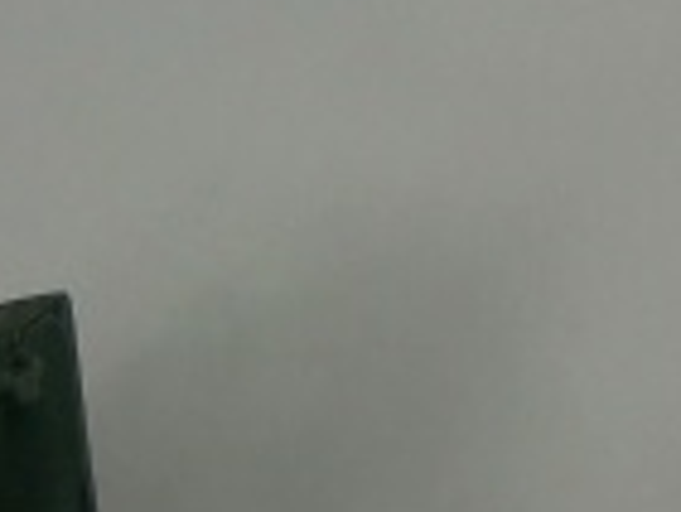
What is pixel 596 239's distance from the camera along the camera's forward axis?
0.162m

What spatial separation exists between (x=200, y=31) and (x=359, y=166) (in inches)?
1.59

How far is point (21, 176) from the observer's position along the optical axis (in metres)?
0.175

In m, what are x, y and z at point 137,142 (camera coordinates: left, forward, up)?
(0.032, 0.178, 0.018)

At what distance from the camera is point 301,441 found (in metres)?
0.148

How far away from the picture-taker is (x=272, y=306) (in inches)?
6.30

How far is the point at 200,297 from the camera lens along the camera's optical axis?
16.1cm

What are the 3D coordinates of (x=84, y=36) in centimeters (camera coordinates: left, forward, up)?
(4.3, 19.1, 3.8)

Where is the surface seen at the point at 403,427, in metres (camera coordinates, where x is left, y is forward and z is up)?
(-0.009, 0.148, -0.024)

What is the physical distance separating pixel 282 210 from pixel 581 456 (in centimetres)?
6.1

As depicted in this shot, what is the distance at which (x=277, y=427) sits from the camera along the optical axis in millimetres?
150

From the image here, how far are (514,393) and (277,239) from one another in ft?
0.145

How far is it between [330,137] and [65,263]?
0.150ft

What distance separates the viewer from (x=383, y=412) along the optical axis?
0.149 meters

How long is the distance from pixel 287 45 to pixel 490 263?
56 mm

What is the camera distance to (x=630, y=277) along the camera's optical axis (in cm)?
15.8

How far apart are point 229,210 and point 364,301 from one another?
0.027 meters

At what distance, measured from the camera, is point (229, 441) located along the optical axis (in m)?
0.149
